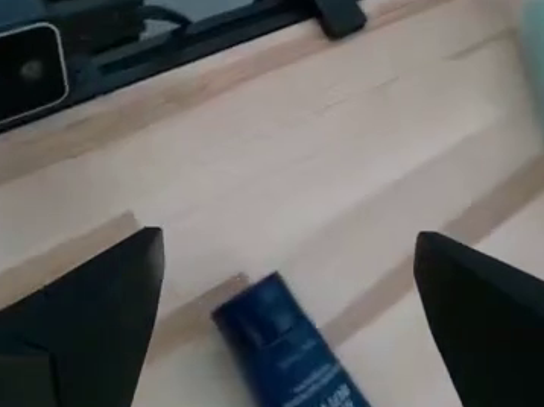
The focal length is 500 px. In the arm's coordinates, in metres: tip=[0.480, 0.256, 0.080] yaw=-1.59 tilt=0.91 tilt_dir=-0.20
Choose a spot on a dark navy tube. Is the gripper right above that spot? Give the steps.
Dark navy tube: at (309, 397)
Spot straight below the gripper: (230, 320)
Gap right in the image ≈ 0.026 m
Gap up in the image ≈ -0.023 m
Image right, in the arm's axes = (cos(yaw), sin(yaw)) = (cos(-1.59), sin(-1.59)) = (-0.019, -1.000)
Image up, in the arm's axes = (-sin(yaw), cos(yaw)) = (1.000, -0.019)
Move = gap right × image right + gap up × image up = 0.026 × (-0.019, -1.000) + (-0.023) × (1.000, -0.019) = (-0.023, -0.026) m
Goal = tip + move = (0.480, 0.256) + (-0.023, -0.026) = (0.457, 0.230) m
Length of the move = √((-0.023)² + (-0.026)²) = 0.035 m
Lined up (within 0.02 m)? 0.035 ≥ 0.02, so no
